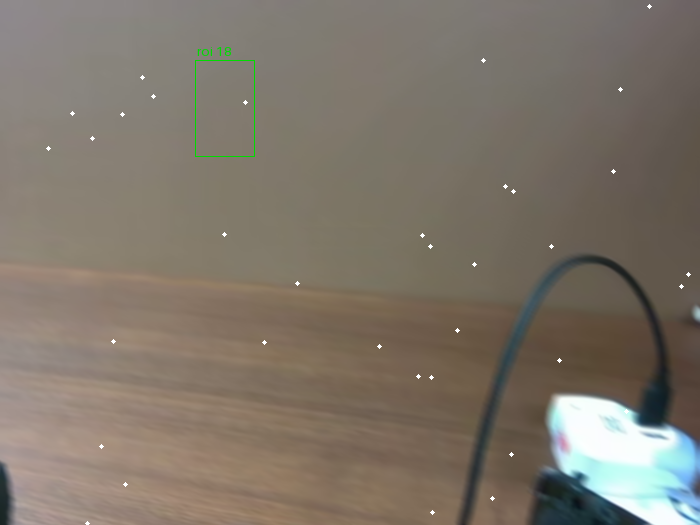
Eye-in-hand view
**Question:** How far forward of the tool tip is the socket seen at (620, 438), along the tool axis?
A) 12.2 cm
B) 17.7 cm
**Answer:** B

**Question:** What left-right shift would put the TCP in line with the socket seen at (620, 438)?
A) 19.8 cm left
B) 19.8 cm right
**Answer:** B

